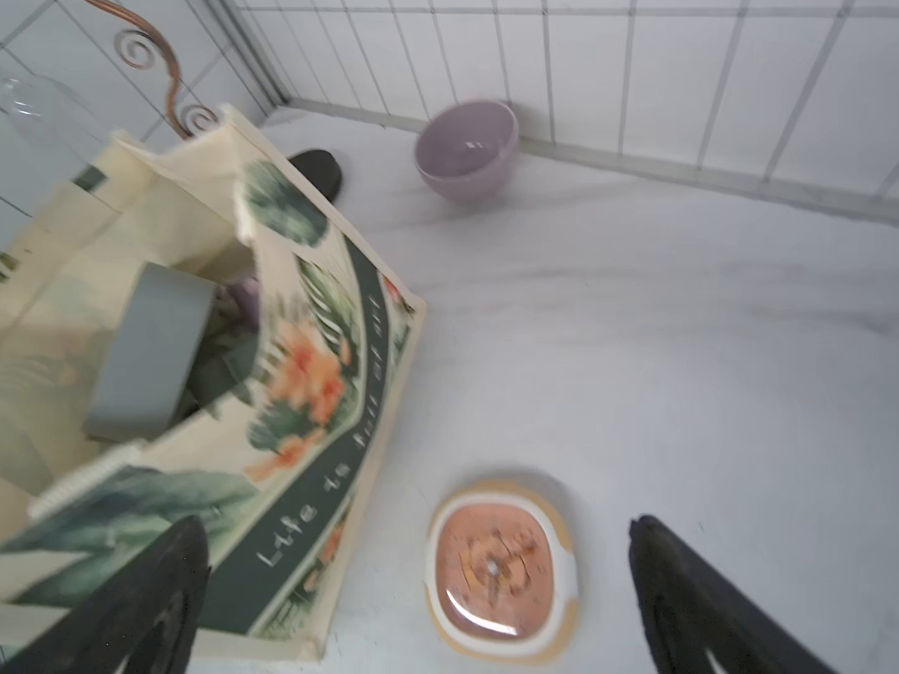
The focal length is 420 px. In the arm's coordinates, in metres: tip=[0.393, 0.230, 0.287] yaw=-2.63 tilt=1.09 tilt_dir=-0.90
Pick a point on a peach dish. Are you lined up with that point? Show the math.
Peach dish: pixel (498, 564)
Where the gripper would land, going straight down: (524, 584)
Error right in the image ≈ -0.016 m
Error up in the image ≈ 0.010 m
Image right, in the arm's axes = (cos(yaw), sin(yaw)) = (cos(-2.63), sin(-2.63)) = (-0.872, -0.490)
Image up, in the arm's axes = (-sin(yaw), cos(yaw)) = (0.490, -0.872)
Move = error right · image right + error up · image up = -0.016 · (-0.872, -0.490) + 0.010 · (0.490, -0.872) = (0.019, -0.001) m
Goal = tip + move = (0.393, 0.230) + (0.019, -0.001) = (0.412, 0.229) m
Distance to move = √(0.019² + (-0.001)²) = 0.019 m
Lined up (within 0.02 m)? 0.019 < 0.02, so yes
